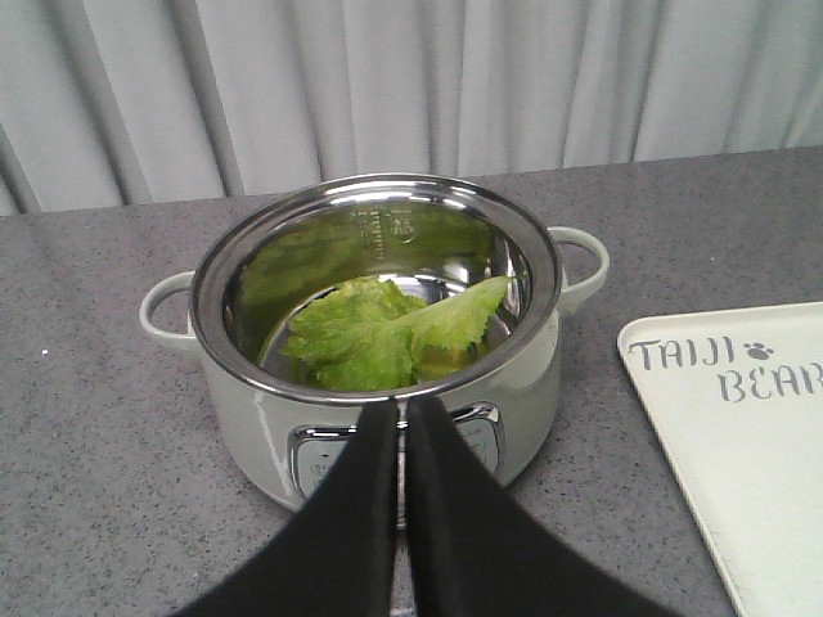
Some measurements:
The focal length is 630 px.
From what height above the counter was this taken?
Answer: 0.379 metres.
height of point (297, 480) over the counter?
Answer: 0.078 metres.
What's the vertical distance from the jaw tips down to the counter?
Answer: 0.281 metres.
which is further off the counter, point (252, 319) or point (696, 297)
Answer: Point (252, 319).
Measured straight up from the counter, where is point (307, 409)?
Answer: 0.129 metres.
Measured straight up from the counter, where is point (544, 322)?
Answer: 0.134 metres.
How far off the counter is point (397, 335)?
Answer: 0.082 metres.
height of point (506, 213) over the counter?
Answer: 0.132 metres.
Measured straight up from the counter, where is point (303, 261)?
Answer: 0.095 metres.
